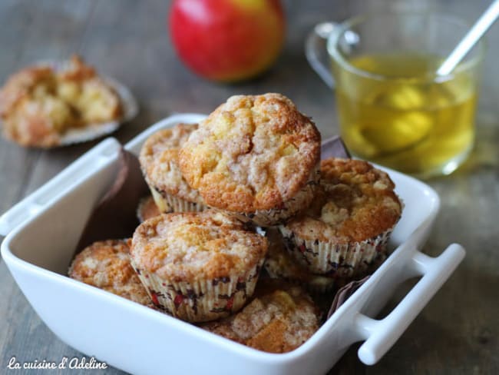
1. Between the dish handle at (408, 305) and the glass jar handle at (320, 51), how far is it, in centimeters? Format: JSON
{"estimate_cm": 37.1}
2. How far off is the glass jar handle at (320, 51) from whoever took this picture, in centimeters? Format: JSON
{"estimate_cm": 84.8}
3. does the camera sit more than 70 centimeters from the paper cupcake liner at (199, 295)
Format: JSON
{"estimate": false}
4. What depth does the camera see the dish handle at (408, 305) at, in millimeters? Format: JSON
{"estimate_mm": 517}
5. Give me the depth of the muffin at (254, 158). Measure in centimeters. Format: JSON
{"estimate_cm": 52.8}
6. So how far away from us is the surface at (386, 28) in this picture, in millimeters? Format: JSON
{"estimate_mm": 803}
